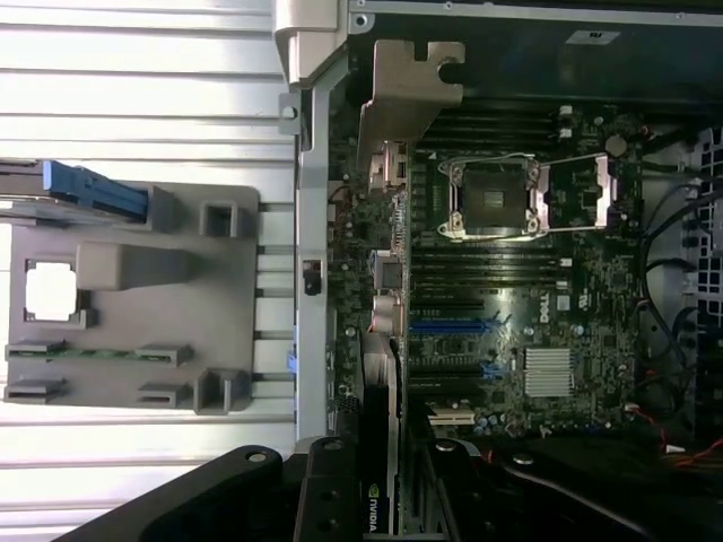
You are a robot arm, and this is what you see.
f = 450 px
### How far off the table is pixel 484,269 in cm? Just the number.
1.7

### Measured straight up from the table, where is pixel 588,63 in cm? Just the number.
8.9

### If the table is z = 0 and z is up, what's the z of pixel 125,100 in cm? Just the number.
0.0

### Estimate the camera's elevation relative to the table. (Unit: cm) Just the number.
41.8

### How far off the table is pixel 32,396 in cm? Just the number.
3.3

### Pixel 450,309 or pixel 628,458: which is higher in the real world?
pixel 628,458

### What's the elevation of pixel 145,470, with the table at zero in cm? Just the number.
0.0

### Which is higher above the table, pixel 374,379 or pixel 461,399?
pixel 374,379

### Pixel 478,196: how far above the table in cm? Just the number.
1.8

